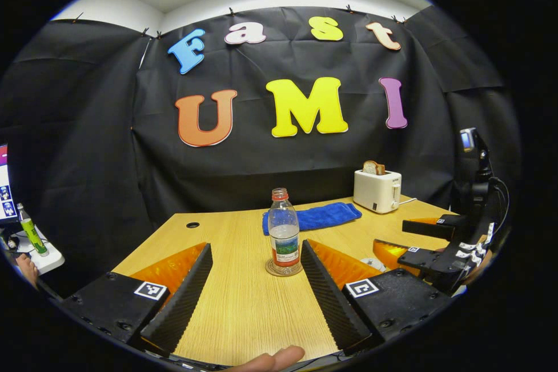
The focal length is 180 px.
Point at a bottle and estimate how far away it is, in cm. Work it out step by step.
Position in the image: (284, 240)
Edges: (269, 231), (299, 230)
Size in pixels = √((299 − 269)² + (231 − 230)²) = 30 px
Physical size ≈ 5.7 cm
Distance = focal length × physical size / size in pixels = 180 × 5.7 / 30 = 34.2 cm
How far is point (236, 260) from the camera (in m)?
0.400
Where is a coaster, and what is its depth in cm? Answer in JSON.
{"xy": [284, 273], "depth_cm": 32.6}
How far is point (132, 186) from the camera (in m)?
0.697
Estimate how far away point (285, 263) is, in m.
0.328
